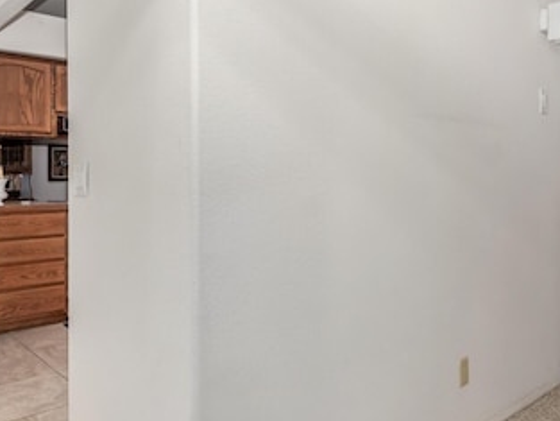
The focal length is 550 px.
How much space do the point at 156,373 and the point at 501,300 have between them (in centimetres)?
163

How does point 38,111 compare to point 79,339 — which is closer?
point 79,339

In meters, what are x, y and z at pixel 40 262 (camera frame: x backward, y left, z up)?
(-4.16, 1.78, -0.38)

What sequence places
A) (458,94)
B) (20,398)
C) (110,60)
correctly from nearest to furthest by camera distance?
(110,60) < (458,94) < (20,398)

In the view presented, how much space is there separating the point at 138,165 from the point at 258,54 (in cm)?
49

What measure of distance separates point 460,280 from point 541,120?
1.07 metres

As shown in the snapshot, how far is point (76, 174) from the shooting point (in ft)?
6.66

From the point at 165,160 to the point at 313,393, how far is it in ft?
2.76

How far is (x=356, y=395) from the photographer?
186 centimetres

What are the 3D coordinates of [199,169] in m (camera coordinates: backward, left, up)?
(-1.42, 0.21, 0.11)

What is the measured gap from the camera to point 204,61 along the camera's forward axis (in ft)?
4.64

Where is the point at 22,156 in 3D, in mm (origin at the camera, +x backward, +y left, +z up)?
(-6090, 2830, 603)

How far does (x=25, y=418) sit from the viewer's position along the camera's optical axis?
272cm

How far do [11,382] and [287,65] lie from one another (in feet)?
8.47

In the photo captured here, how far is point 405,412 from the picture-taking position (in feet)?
6.69

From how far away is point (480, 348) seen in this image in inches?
94.0

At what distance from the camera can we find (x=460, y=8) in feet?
7.37

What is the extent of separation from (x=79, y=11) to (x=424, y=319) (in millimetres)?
1713

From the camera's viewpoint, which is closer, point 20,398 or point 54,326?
point 20,398

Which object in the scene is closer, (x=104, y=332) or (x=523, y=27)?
(x=104, y=332)

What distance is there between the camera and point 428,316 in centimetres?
212

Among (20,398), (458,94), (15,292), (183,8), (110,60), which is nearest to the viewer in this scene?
(183,8)

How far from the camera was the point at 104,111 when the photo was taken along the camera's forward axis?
1829mm
